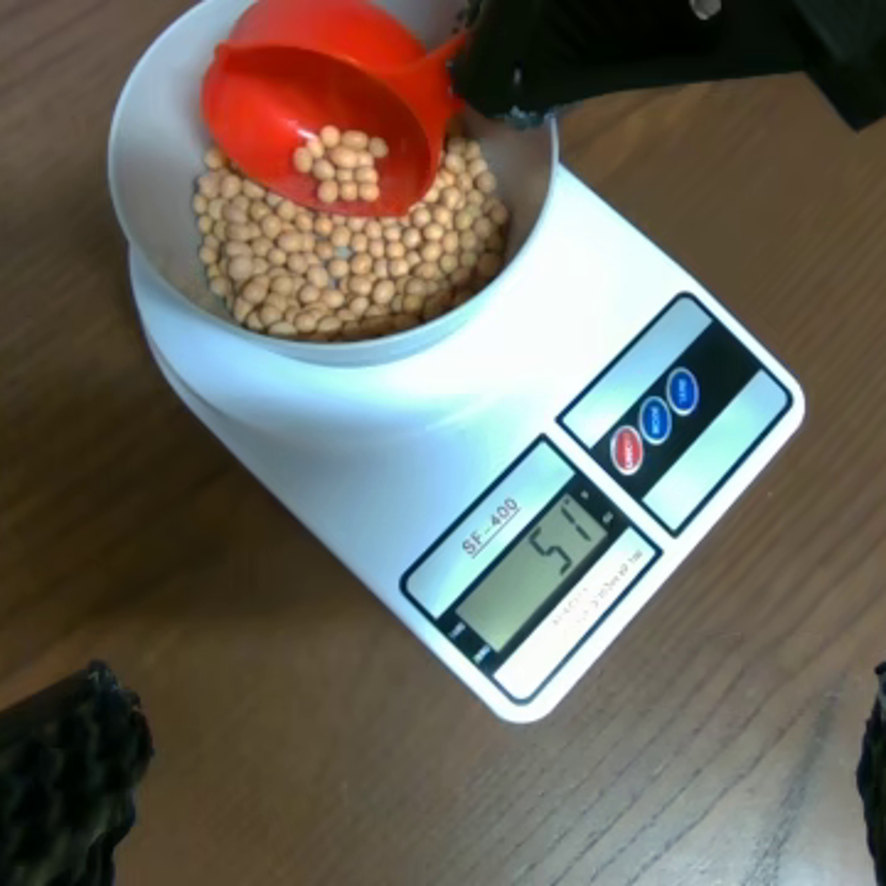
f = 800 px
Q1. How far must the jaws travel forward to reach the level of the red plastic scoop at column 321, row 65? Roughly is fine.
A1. 0.16 metres

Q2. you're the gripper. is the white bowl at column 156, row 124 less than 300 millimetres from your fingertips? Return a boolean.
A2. true

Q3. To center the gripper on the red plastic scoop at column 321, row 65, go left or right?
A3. left

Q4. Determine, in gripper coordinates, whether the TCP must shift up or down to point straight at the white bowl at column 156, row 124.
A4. up

